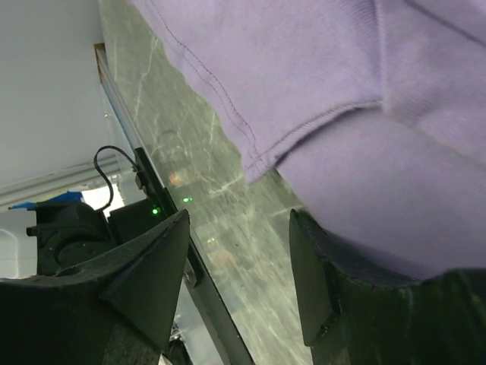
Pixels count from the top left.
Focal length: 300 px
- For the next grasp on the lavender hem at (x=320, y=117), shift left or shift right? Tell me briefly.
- Right, no doubt.
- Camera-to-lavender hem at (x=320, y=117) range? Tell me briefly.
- 9.7 cm, roughly.
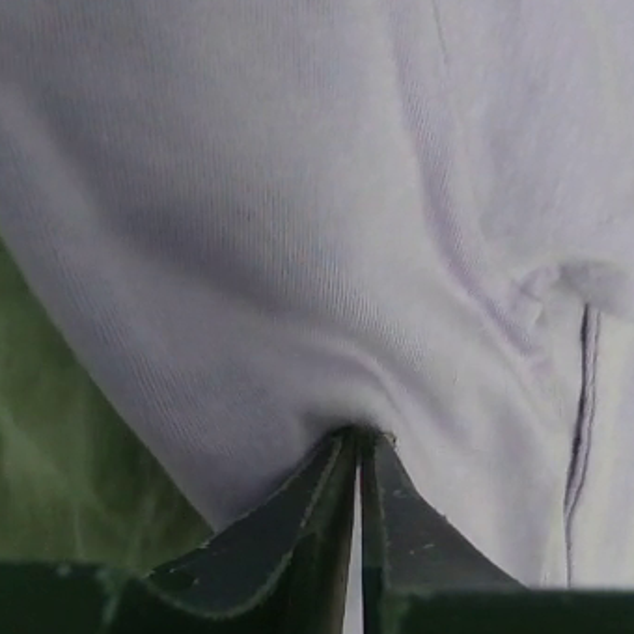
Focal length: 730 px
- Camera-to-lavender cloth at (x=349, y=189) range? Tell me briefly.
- 12.6 cm, roughly.
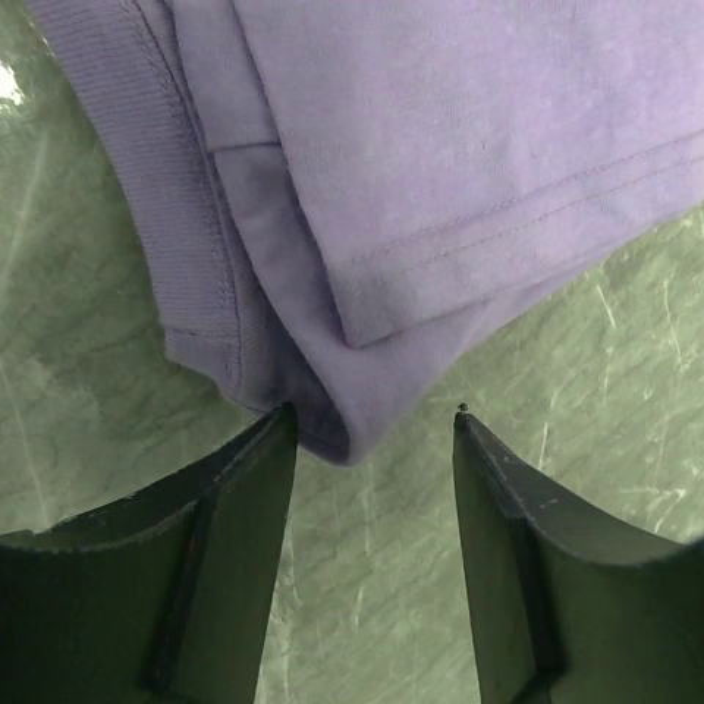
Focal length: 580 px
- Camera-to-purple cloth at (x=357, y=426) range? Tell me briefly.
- 14.0 cm, roughly.
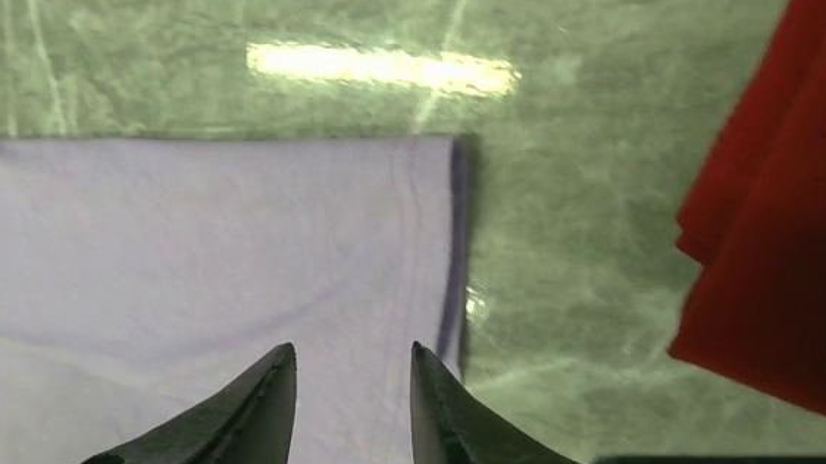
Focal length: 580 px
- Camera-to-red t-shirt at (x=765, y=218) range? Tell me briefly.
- 11.4 cm, roughly.
